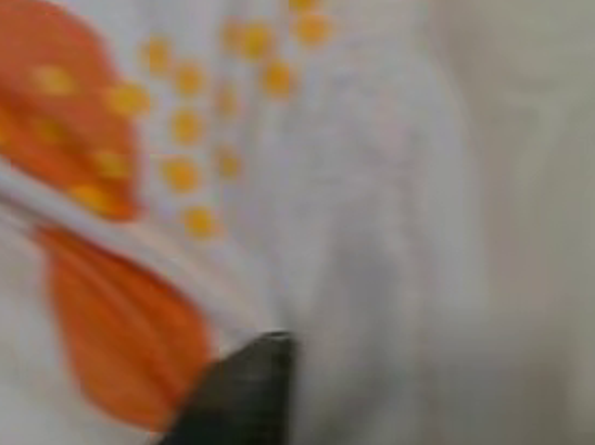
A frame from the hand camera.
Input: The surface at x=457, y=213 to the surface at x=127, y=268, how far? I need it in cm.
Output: 4.3 centimetres
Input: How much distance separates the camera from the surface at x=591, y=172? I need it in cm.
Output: 12.2 centimetres
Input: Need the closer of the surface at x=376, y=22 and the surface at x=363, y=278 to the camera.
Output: The surface at x=363, y=278
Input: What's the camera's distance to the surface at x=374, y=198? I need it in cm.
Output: 10.8 centimetres
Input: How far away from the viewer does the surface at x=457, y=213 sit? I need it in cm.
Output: 10.5 centimetres
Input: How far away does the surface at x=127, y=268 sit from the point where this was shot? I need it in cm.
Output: 11.8 centimetres
